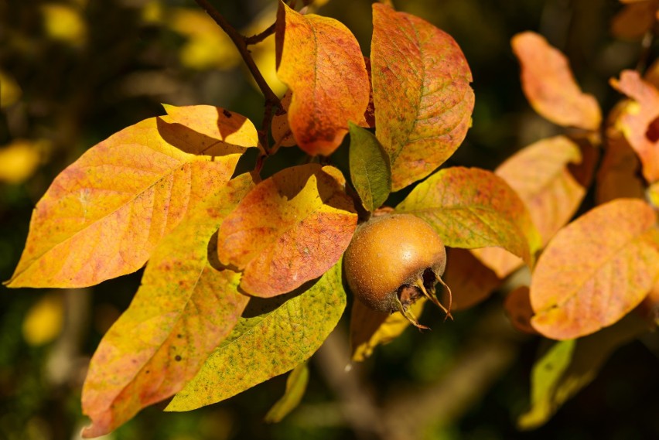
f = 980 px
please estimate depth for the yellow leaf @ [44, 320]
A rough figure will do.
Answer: 0.80 m
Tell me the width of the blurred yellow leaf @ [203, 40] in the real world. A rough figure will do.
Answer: 0.04 m
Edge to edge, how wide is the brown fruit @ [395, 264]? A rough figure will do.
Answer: 0.04 m
